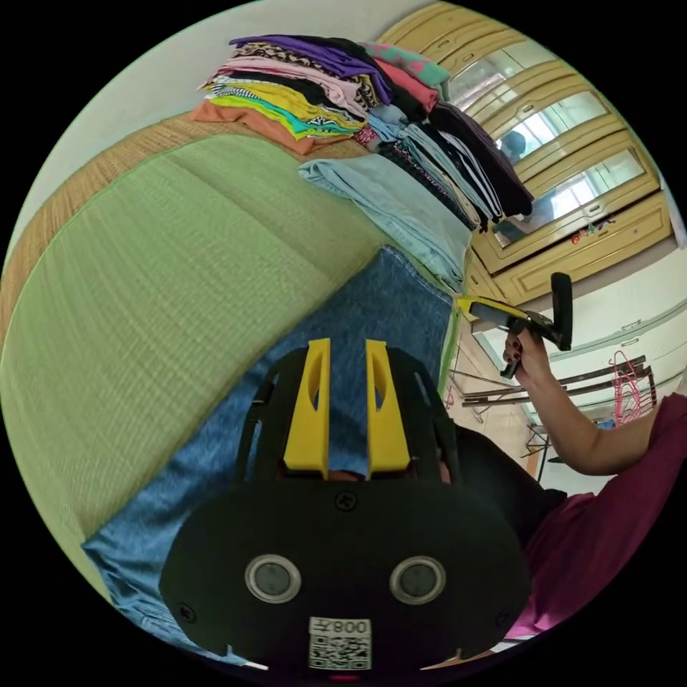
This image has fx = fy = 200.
Prompt: How far into the scene is the surface at (397, 199), counting from the camera?
A: 63.7 cm B: 31.8 cm
Response: A

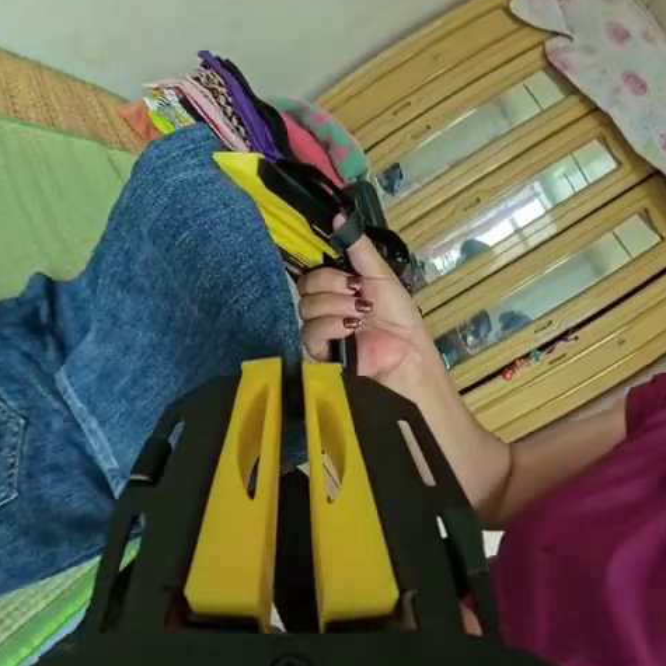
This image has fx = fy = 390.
Prompt: How far into the scene is the surface at (459, 216), counting from the camera?
A: 144.4 cm B: 291.3 cm
Response: B

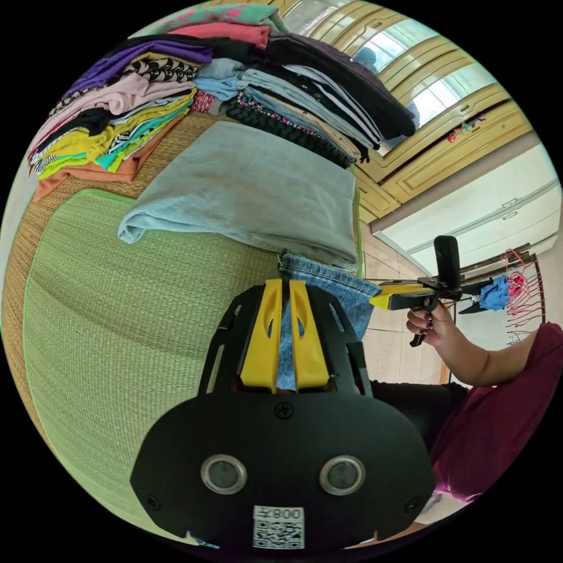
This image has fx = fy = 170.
Prompt: How far into the scene is the surface at (404, 375), counting from the camera?
A: 107.8 cm B: 234.1 cm
Response: B

